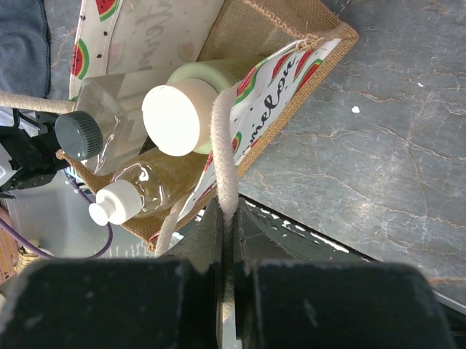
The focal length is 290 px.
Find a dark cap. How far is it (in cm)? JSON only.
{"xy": [78, 132], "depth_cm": 19.5}
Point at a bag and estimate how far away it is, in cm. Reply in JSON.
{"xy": [301, 38], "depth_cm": 13.7}
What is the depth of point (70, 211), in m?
0.585
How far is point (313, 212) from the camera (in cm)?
33.9
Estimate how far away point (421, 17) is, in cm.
22.7
